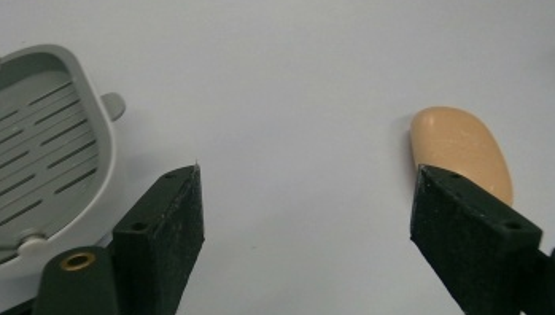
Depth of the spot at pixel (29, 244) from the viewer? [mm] 128 millimeters
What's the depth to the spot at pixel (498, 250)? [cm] 6.8 centimeters
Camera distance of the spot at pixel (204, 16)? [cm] 32.9 centimeters
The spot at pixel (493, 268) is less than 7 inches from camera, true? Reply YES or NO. YES
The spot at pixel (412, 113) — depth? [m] 0.271 meters
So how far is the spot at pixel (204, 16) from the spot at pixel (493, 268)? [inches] 12.7 inches
